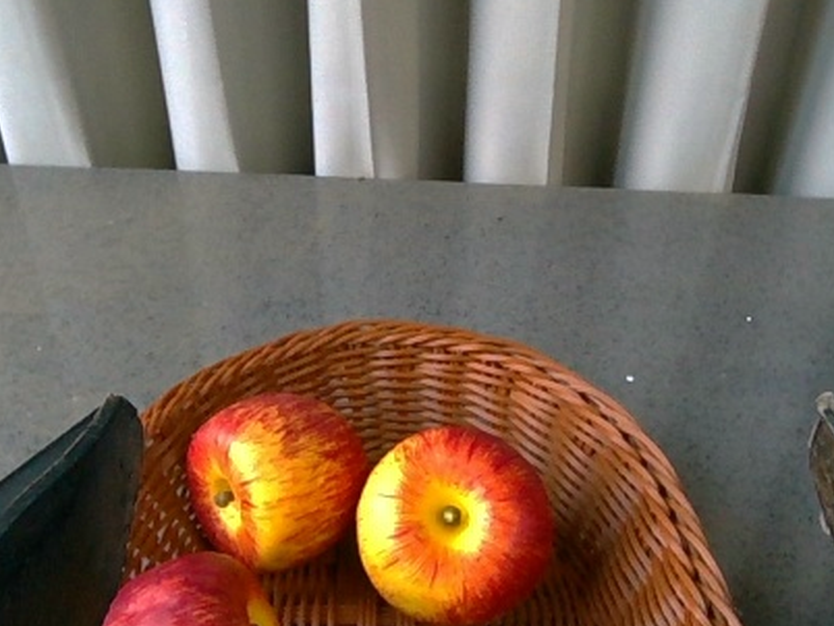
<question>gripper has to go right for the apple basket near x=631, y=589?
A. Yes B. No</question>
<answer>A</answer>
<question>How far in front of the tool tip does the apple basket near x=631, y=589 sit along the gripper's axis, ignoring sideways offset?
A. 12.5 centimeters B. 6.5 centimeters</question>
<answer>A</answer>
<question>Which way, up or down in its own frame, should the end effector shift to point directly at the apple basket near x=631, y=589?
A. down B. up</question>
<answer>A</answer>
